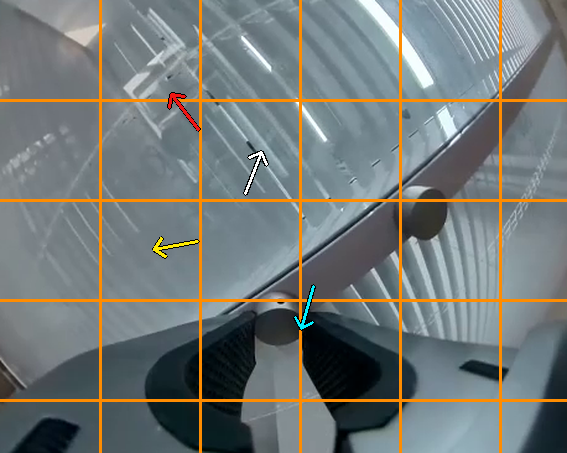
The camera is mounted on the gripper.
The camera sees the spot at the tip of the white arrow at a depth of 120 millimetres.
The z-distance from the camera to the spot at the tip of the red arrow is 99 millimetres.
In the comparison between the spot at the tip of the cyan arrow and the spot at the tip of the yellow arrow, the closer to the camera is the spot at the tip of the cyan arrow.
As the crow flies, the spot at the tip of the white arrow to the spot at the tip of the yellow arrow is 108 millimetres.
